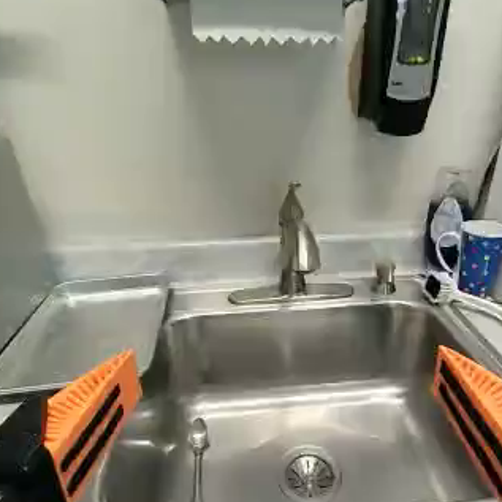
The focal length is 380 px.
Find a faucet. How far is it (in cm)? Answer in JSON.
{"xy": [298, 257], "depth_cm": 53.4}
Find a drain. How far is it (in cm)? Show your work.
Location: (309, 482)
Edge pixels: (286, 468), (337, 485)
Span in pixels = sqrt((337 - 286)**2 + (485 - 468)**2) = 54 px
Actual span ~ 9.2 cm
Distance from the camera = focal length * actual span / span in pixels = 380 * 9.2 / 54 = 64.7 cm
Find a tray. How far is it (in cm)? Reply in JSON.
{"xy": [87, 320], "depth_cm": 72.3}
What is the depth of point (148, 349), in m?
0.600
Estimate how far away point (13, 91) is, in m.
0.654
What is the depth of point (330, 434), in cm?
73.1
